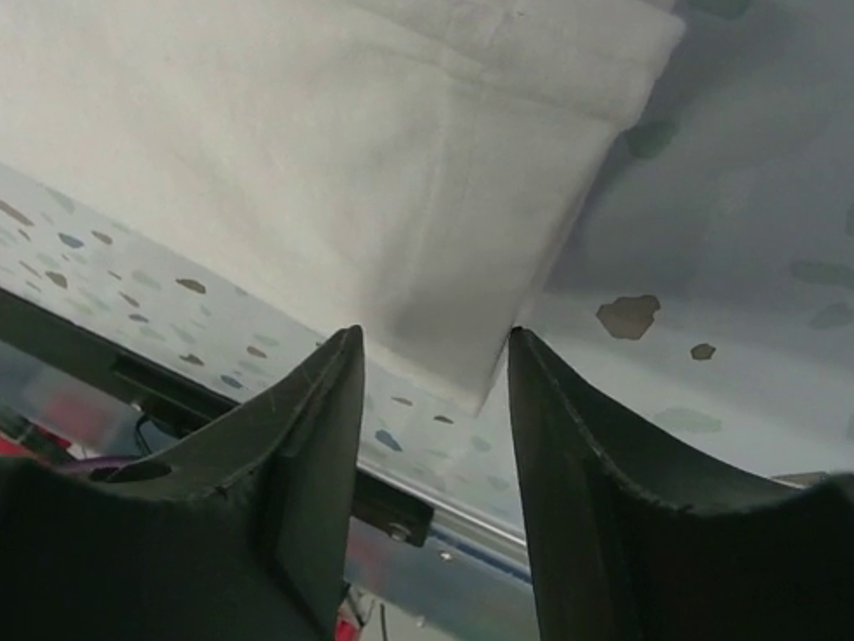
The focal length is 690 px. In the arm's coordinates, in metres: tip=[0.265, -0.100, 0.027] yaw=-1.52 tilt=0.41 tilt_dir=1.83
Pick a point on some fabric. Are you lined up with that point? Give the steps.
Fabric: pixel (256, 44)
Going straight down, the gripper lands at: (446, 316)
Offset right in the picture ≈ -0.039 m
Offset up in the picture ≈ 0.057 m
Picture right, in the arm's axes = (cos(yaw), sin(yaw)) = (cos(-1.52), sin(-1.52)) = (0.051, -0.999)
Picture up, in the arm's axes = (-sin(yaw), cos(yaw)) = (0.999, 0.051)
Move = offset right * picture right + offset up * picture up = -0.039 * (0.051, -0.999) + 0.057 * (0.999, 0.051) = (0.055, 0.042) m
New position = tip + move = (0.265, -0.100) + (0.055, 0.042) = (0.320, -0.058) m
Length of the move = sqrt(0.055^2 + 0.042^2) = 0.069 m
Lined up (within 0.02 m)? 0.069 >= 0.02, so no
